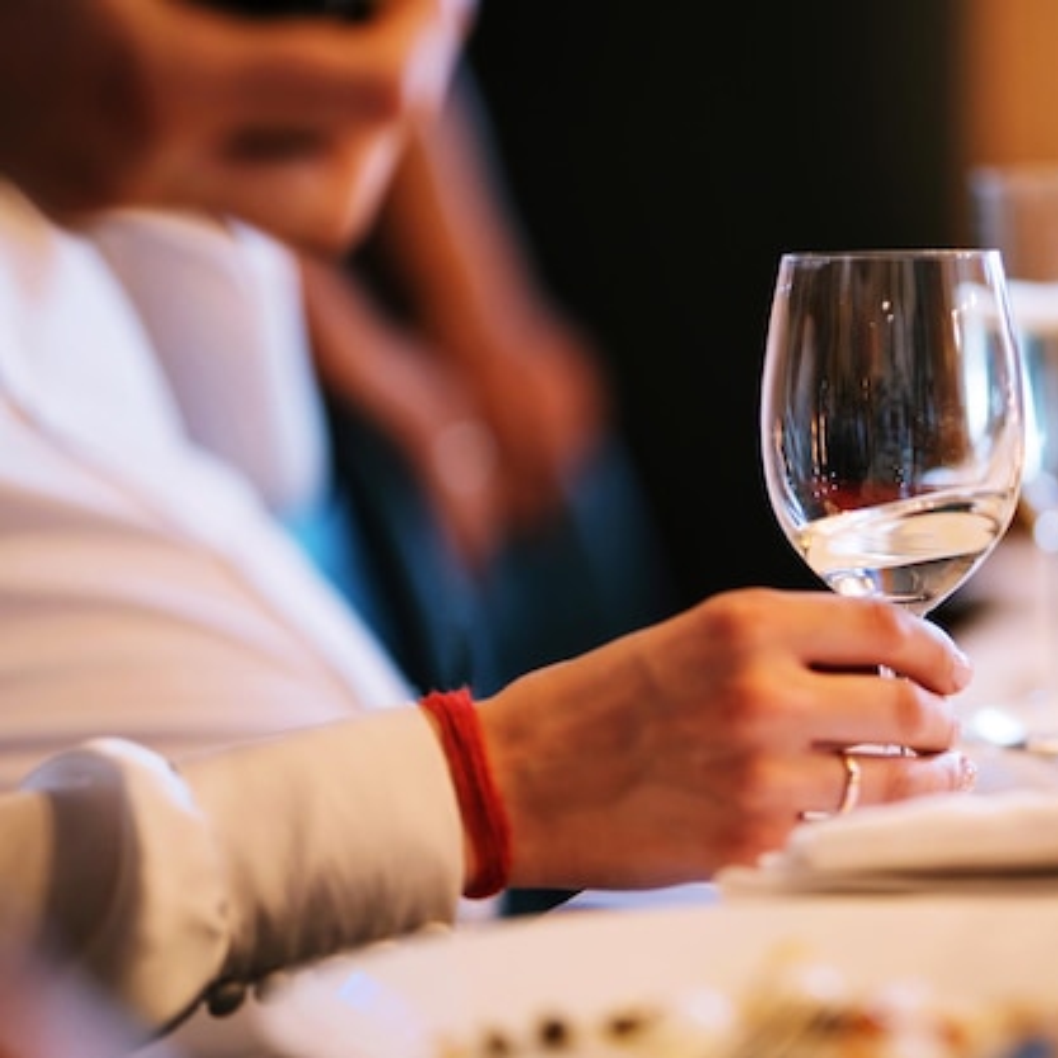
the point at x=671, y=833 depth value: 107.3 cm
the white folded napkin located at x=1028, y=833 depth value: 96.8 cm
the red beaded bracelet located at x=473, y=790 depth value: 107.6 cm
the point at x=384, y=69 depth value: 147.4 cm
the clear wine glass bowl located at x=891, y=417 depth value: 103.1 cm
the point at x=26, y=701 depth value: 134.9 cm
